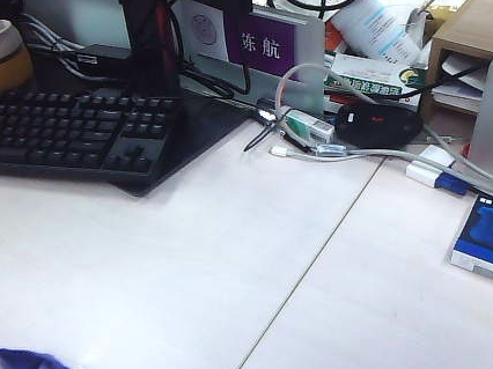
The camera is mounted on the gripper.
Can I get the width of the black mouse near <365, 125>?
Answer: 2.3 inches
Estimate the camera's range to the black mouse near <365, 125>.
Answer: 26.6 inches
Please, the length of the black mouse near <365, 125>?
Answer: 4.1 inches
